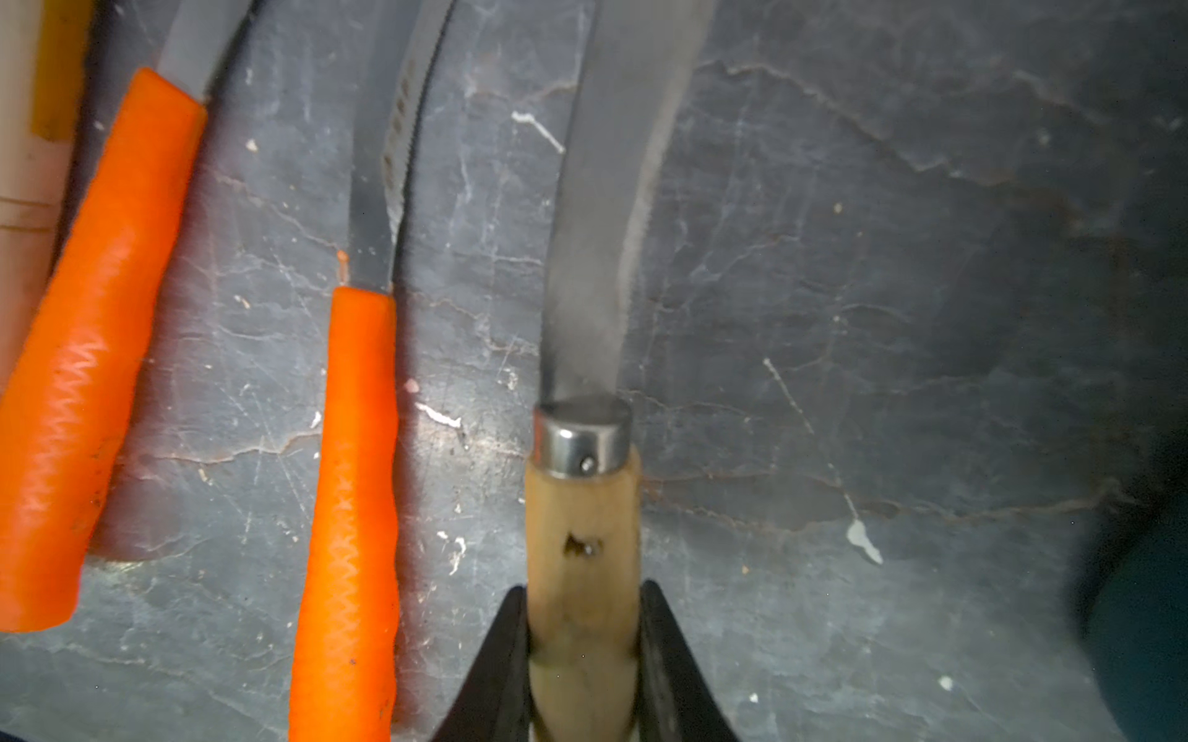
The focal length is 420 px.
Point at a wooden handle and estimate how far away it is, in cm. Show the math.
Pixel: (579, 514)
Edges: (527, 595), (638, 595)
Apparent size = 638 − 527 = 111 px
Real size ≈ 1.9 cm
Depth = focal length × real size / apparent size = 420 × 1.9 / 111 = 7.2 cm
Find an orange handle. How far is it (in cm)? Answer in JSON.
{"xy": [348, 619], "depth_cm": 11.1}
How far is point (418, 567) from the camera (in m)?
0.13
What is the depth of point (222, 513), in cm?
12.6
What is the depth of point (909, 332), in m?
0.10
